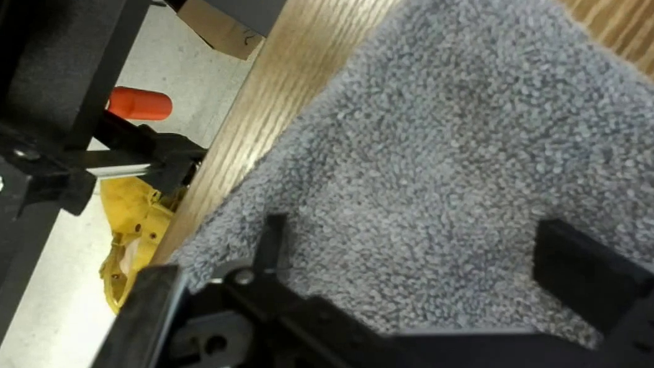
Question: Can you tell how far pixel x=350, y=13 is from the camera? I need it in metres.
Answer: 0.171 m

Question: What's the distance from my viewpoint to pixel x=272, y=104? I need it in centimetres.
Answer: 18.0 cm

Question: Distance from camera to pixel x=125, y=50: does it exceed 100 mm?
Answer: yes

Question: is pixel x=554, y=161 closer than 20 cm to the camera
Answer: yes

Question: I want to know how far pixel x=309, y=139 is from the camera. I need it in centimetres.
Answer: 16.1 cm

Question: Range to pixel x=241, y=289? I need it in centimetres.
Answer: 10.9 cm

